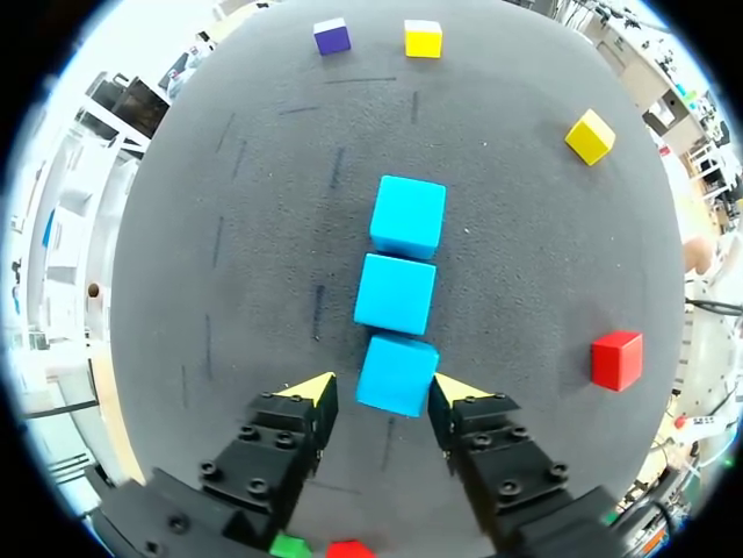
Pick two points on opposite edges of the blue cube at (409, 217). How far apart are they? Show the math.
Real size ≈ 3.0 cm
Endpoints: (374, 211), (441, 223)
Size in the image = sqrt((441 - 374)^2 + (223 - 211)^2) = 68 px
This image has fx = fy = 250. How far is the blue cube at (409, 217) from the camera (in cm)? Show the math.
Distance from the camera = focal length * real size / size in the image = 250 * 3.0 / 68 = 11.0 cm
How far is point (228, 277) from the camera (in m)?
0.138
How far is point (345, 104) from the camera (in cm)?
14.3
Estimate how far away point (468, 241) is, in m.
0.128
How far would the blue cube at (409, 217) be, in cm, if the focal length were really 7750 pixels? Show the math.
Distance from the camera = focal length * real size / size in the image = 7750 * 3.0 / 68 = 341.9 cm
